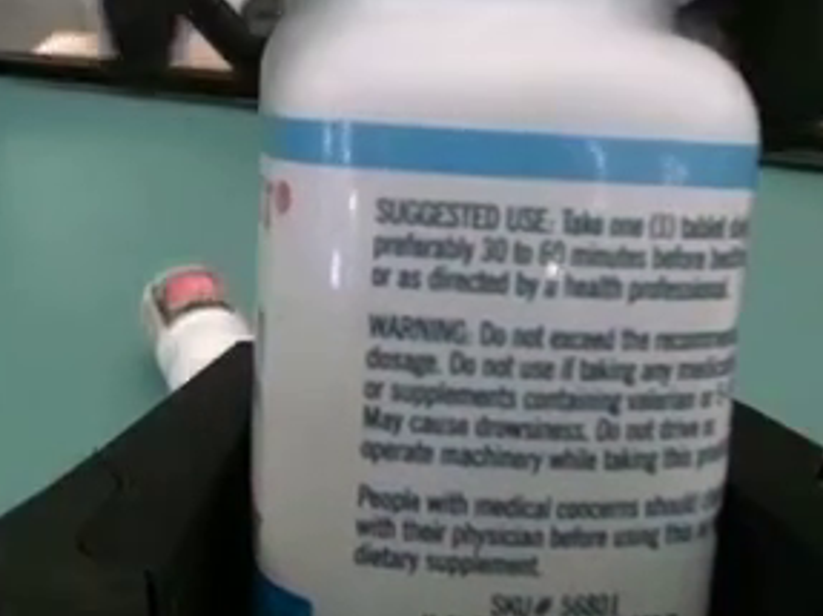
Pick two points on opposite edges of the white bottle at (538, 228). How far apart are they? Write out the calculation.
Actual span: about 3.5 cm
Opposite edges: (263, 220), (744, 235)
Apparent span = sqrt((744 - 263)^2 + (235 - 220)^2) = 481 px
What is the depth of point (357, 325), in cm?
6.5
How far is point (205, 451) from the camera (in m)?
0.075
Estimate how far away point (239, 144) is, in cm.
53.5
